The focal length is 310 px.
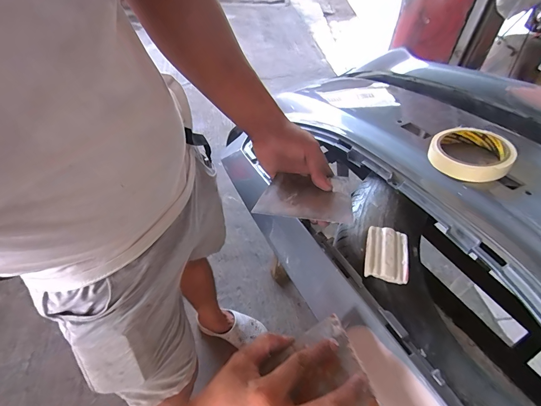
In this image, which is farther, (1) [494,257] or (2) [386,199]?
(2) [386,199]

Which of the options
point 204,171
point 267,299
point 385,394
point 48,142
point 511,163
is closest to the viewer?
point 48,142

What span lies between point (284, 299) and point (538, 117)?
0.979 m

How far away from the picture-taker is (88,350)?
0.418 m

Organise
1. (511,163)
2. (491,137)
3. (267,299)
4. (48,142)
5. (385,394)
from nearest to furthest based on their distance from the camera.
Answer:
(48,142) < (385,394) < (511,163) < (491,137) < (267,299)

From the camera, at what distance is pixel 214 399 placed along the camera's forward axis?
26.6 centimetres

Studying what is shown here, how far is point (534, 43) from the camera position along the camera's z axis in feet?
5.334

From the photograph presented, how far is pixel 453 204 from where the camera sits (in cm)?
38.3

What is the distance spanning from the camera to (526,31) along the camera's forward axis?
1742 millimetres

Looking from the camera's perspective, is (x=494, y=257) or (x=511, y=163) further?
(x=511, y=163)

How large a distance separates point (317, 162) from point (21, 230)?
31.8cm

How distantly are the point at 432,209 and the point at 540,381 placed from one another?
31.8 centimetres

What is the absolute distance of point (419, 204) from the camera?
41.5 cm

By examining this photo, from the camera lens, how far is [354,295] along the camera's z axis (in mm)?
355

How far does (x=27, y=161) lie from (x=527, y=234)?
1.525 feet

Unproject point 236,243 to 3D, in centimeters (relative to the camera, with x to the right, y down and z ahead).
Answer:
(-15.1, 18.2, 140.9)

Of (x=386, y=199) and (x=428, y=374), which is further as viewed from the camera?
(x=386, y=199)

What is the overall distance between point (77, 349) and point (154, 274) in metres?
0.134

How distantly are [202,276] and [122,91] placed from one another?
2.403ft

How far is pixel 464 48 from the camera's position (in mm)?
1198

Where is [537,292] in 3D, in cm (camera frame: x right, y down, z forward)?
(26.1, 8.8, 30.6)

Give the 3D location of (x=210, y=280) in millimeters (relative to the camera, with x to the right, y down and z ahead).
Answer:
(-186, 240, 976)

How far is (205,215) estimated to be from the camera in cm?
55.3
